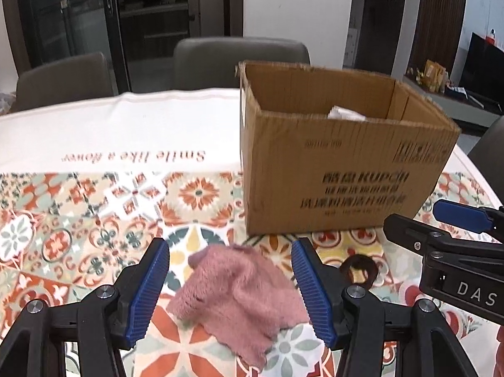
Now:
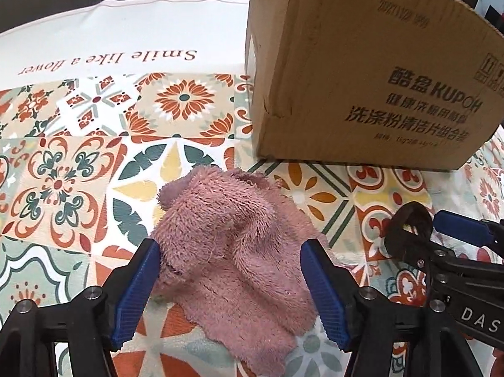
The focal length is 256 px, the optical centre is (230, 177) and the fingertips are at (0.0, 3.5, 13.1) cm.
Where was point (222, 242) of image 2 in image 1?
[226, 283]
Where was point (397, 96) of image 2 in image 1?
[332, 188]
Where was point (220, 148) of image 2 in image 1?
[224, 229]
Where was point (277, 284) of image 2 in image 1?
[258, 308]
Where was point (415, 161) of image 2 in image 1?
[366, 223]
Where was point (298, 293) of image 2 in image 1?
[272, 314]
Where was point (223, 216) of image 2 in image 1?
[226, 269]
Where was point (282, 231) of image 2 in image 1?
[261, 278]
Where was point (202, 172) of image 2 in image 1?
[212, 247]
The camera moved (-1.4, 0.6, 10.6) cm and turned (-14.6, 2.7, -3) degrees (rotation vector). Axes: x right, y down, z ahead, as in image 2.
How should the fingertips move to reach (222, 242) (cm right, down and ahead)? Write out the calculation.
Same point in image 1: (226, 283)
Lens distortion: too large to triangulate
Depth ≈ 11.7 cm
Right of the camera = (x − centre x) × depth / focal length = (222 − 230) × 11.7 / 256 = -0.4 cm
Down from the camera = (y − centre y) × depth / focal length = (242 − 177) × 11.7 / 256 = 3.0 cm
Offset = (right, down, depth) − fingertips = (-0.4, 3.0, 11.7) − (0.0, 3.5, 13.1) = (-0.4, -0.5, -1.4) cm
If I closed now, would that point be between the fingertips? yes
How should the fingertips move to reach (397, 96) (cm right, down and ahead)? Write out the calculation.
Same point in image 1: (332, 188)
Lens distortion: too large to triangulate
Depth ≈ 12.8 cm
Right of the camera ≈ 10.4 cm
Down from the camera ≈ -5.0 cm
Offset = (right, down, depth) − fingertips = (10.4, -5.0, 12.8) − (0.0, 3.5, 13.1) = (10.4, -8.5, -0.3) cm
If I closed now, would that point be between the fingertips? no
